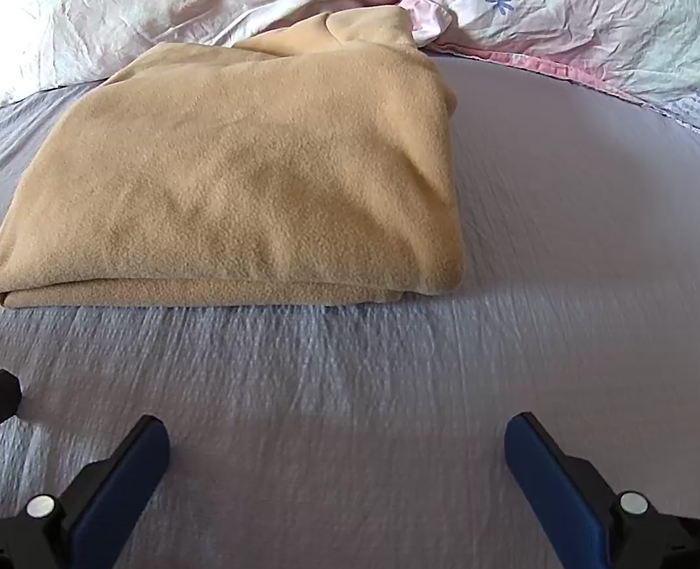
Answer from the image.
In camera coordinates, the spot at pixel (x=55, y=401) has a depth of 11.5 cm.
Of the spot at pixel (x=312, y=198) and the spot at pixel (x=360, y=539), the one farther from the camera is the spot at pixel (x=312, y=198).
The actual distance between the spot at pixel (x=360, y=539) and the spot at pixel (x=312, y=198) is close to 10.3 cm.
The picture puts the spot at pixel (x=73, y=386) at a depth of 12.0 cm.
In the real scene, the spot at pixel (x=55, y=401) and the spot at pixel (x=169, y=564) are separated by 7.5 cm, point to point.
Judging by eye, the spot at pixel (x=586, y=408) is 12.2 cm from the camera.
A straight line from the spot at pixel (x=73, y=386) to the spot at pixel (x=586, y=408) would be 18.8 cm long.
